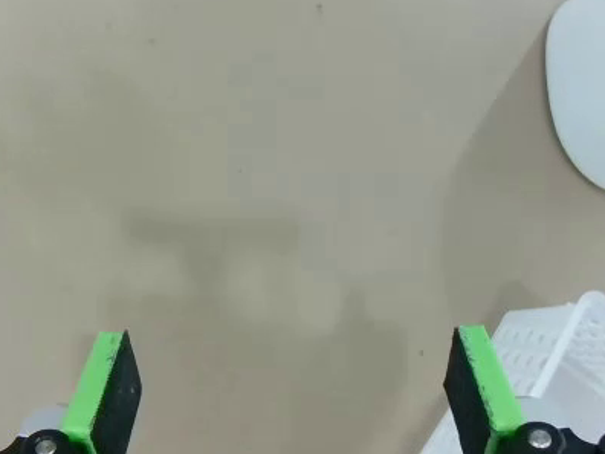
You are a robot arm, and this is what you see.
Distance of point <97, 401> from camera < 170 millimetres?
yes
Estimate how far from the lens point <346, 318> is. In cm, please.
Its depth is about 26.6 centimetres.
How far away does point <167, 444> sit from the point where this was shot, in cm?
The depth is 24.6 centimetres.
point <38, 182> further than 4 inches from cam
yes
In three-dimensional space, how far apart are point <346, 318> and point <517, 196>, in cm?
Roughly 11.6 centimetres.
